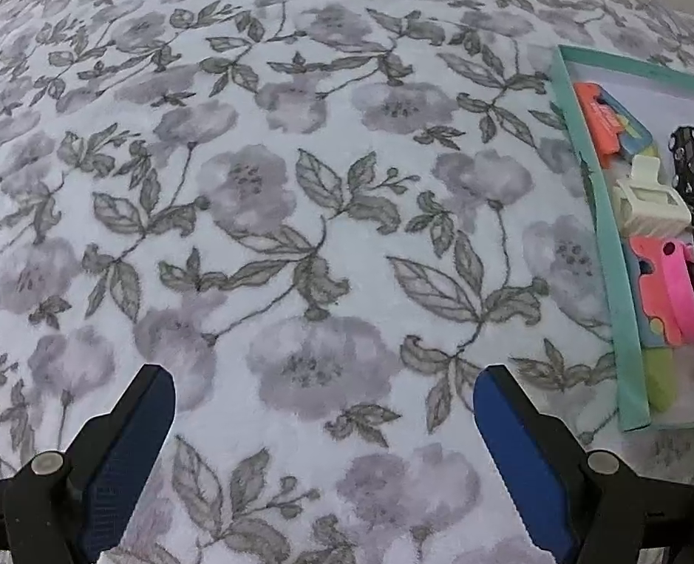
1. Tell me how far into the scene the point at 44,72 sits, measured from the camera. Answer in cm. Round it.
Maybe 37 centimeters.
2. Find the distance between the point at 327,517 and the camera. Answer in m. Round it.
Somewhere near 0.20 meters.
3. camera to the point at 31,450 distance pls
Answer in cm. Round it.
Approximately 21 centimeters.
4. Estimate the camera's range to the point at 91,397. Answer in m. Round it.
Maybe 0.23 meters.
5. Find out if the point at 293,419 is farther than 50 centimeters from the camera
No.
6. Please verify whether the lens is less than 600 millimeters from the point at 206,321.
Yes.
